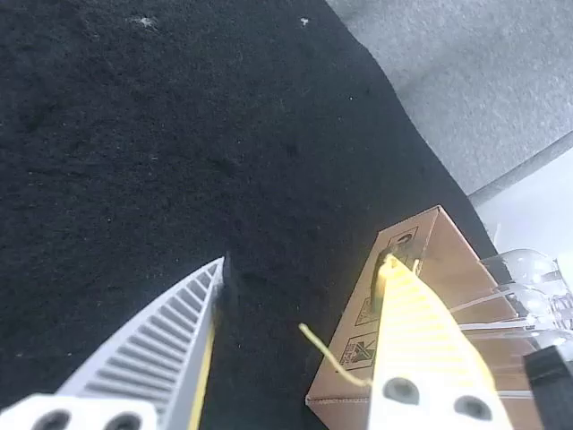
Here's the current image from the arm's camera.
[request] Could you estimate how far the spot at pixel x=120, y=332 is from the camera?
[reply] 9.0 centimeters or so.
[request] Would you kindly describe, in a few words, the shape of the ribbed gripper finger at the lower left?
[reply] Triangular, tapering to a point
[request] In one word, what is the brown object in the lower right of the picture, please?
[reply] Box
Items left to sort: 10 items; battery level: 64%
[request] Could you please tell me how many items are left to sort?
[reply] There are 10 items left to sort.
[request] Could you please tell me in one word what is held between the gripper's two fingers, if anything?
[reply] Nothing
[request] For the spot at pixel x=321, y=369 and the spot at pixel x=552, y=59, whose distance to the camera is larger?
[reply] The spot at pixel x=552, y=59 is more distant.
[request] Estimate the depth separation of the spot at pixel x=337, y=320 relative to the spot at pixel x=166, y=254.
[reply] 5.9 centimeters farther.
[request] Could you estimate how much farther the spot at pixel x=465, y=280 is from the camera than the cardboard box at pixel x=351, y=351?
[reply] by 4.2 centimeters
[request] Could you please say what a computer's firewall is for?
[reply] Blocking unwanted network traffic
